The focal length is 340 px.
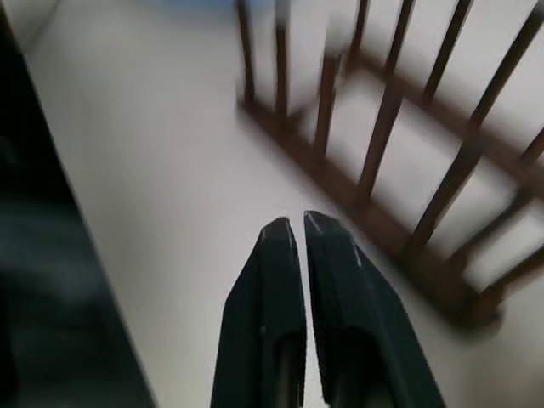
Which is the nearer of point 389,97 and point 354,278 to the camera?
point 354,278

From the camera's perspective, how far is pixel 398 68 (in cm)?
24.9

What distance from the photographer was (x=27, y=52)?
30.3cm

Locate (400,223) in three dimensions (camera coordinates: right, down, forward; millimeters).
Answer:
(72, 11, 178)

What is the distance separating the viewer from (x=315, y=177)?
7.98 inches

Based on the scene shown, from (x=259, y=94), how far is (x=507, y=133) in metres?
0.168

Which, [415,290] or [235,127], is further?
[235,127]

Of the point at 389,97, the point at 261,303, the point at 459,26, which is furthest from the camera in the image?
the point at 459,26

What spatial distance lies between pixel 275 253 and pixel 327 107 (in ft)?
0.386

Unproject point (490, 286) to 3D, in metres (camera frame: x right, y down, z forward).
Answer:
(0.104, 0.039, 0.153)

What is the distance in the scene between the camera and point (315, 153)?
0.695 feet

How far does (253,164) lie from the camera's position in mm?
213

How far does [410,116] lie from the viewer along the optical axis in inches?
8.96

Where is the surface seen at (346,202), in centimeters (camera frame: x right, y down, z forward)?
(4.5, 0.0, 18.9)

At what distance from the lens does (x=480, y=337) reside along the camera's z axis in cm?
15.1

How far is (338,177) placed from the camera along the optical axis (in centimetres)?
20.1

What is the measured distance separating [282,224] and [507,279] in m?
0.121

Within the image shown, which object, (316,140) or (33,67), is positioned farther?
(33,67)

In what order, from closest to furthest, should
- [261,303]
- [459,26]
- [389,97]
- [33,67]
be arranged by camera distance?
[261,303] < [389,97] < [459,26] < [33,67]

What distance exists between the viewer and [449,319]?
0.155 metres

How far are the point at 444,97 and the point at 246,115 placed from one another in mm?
141

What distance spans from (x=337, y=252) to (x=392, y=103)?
84 millimetres

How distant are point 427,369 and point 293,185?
0.494 ft
